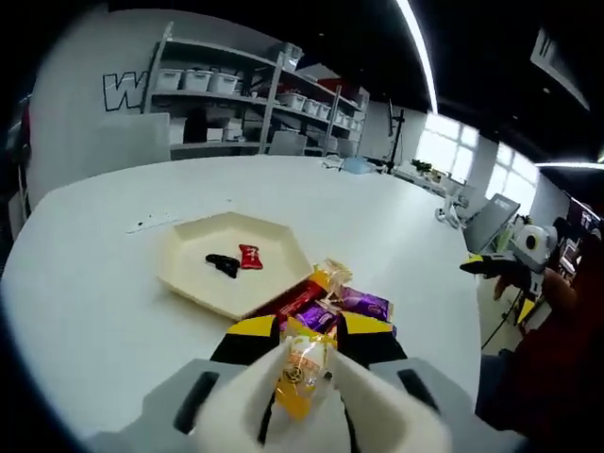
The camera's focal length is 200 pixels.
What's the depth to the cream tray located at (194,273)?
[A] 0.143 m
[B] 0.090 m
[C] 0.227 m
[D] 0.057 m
C
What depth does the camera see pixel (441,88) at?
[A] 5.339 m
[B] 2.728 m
B
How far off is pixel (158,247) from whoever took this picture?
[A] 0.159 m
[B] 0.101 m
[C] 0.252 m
C
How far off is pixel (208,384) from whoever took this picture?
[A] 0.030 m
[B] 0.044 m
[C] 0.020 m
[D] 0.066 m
B
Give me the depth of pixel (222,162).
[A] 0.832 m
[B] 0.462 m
A
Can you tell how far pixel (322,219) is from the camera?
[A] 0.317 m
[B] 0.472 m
B
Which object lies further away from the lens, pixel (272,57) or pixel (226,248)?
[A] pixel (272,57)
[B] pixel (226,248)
A
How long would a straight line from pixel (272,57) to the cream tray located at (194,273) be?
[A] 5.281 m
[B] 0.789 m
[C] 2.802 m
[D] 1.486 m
C
